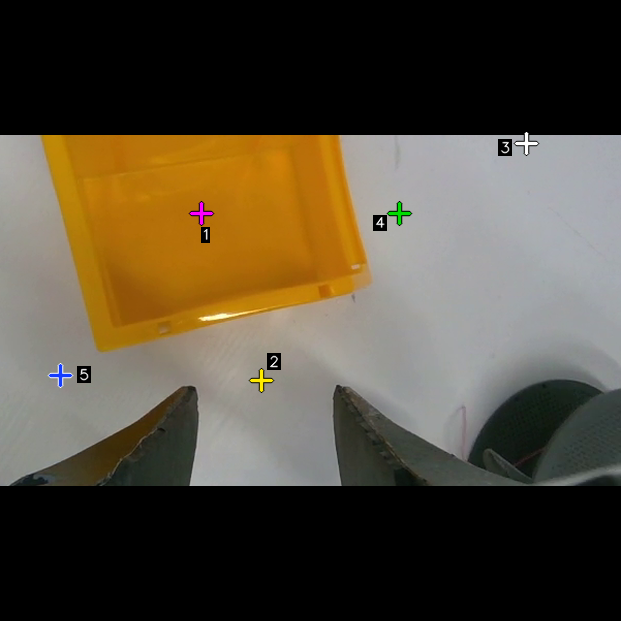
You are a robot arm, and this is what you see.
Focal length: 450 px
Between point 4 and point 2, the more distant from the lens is point 4.
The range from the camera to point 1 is 31.1 centimeters.
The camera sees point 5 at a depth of 27.2 centimeters.
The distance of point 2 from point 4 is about 17.1 centimeters.
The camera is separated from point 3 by 41.3 centimeters.
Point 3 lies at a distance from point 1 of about 29.4 centimeters.
